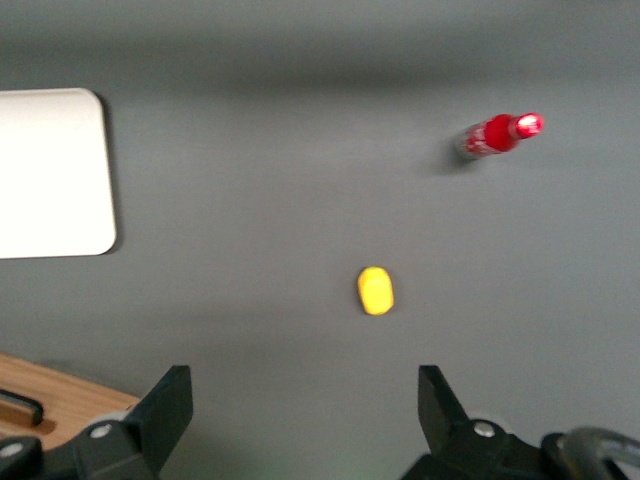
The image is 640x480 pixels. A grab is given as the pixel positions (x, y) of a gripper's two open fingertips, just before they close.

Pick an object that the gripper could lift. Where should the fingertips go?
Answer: [[353, 292], [395, 284]]

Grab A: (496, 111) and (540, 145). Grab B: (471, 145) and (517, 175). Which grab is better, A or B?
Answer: A

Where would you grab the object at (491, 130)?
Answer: [[508, 109], [518, 149]]

